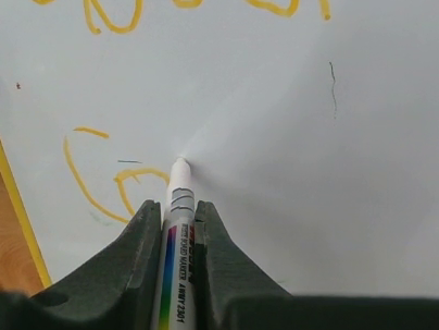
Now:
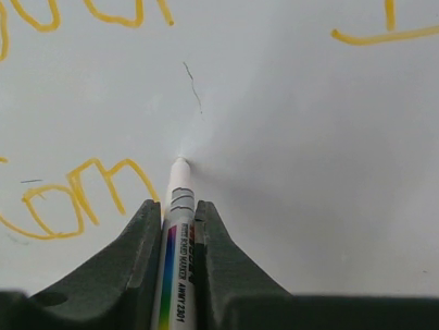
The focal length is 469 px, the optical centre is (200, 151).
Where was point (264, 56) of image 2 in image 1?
[423, 67]
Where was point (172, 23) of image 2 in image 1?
[328, 17]
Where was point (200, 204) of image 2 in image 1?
on the gripper
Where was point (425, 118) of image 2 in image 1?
out of view
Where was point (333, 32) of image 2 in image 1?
out of view
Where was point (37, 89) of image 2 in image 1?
[160, 68]
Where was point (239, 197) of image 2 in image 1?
[352, 213]
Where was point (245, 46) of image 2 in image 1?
[403, 53]
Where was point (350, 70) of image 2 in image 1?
out of view
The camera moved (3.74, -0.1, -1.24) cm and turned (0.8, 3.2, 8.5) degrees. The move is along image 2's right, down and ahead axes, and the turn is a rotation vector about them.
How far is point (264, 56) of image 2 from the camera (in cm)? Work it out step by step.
Same point in image 1: (423, 67)
Lens distortion: small
Without the rotation = (423, 67) rotated by (-0.8, -3.2, -8.5) degrees = (377, 46)
Disparity in x = 377 - 264 = 113 px
Pixels from centre = 377 - 200 = 177 px
Depth = (focal length * move right - pixels from centre * move ahead) / disparity = (469 * 3.74 - 177 * (-1.24)) / 113 = (1754.06 - (-219.48)) / 113 = 1973.54 / 113 = 17.5 cm
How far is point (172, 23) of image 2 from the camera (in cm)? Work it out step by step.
Same point in image 1: (328, 17)
Lens distortion: small
Without the rotation = (328, 17) rotated by (-0.8, -3.2, -8.5) degrees = (280, 10)
Disparity in x = 280 - 172 = 108 px
Pixels from centre = 280 - 200 = 80 px
Depth = (focal length * move right - pixels from centre * move ahead) / disparity = (469 * 3.74 - 80 * (-1.24)) / 108 = (1754.06 - (-99.2)) / 108 = 1853.26 / 108 = 17.2 cm
